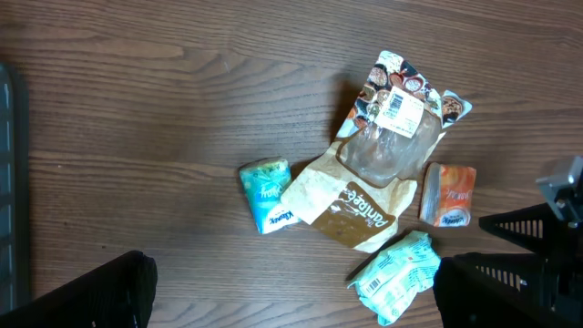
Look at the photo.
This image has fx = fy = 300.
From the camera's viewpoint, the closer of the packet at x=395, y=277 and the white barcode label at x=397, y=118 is the white barcode label.
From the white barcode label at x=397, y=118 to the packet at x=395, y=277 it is 7.7 in.
